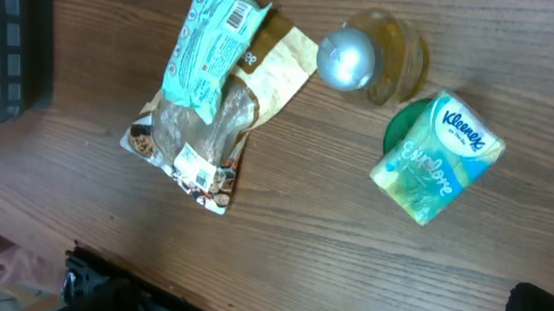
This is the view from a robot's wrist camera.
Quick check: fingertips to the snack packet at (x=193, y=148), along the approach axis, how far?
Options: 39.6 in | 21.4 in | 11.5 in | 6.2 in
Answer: 11.5 in
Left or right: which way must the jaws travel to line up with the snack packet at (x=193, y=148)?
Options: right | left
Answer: left
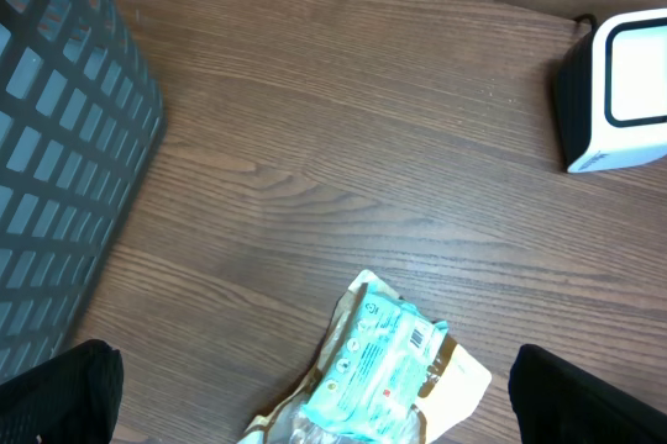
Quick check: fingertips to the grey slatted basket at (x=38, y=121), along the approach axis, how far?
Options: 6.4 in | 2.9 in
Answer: 6.4 in
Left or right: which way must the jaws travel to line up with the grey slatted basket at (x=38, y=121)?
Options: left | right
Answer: left
